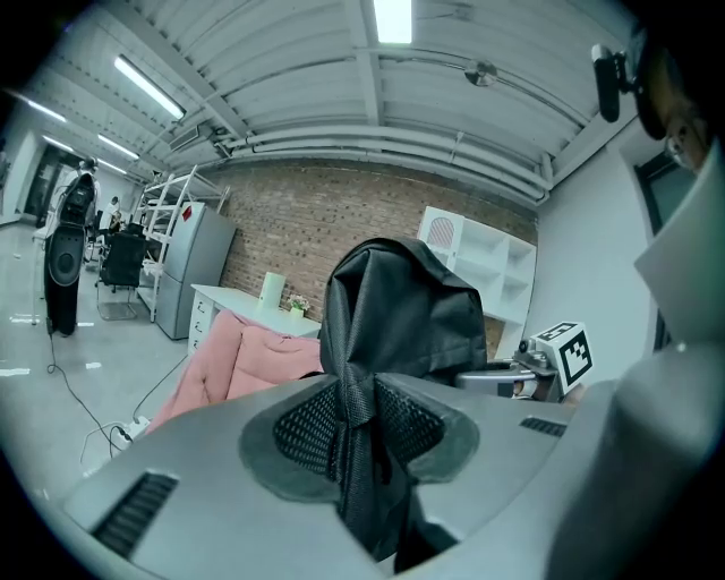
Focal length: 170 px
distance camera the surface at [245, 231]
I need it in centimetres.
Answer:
181.3 cm.
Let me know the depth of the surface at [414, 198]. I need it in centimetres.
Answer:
150.6 cm.
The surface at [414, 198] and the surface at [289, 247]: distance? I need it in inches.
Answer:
53.2 in.
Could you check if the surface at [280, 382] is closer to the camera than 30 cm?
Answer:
No.
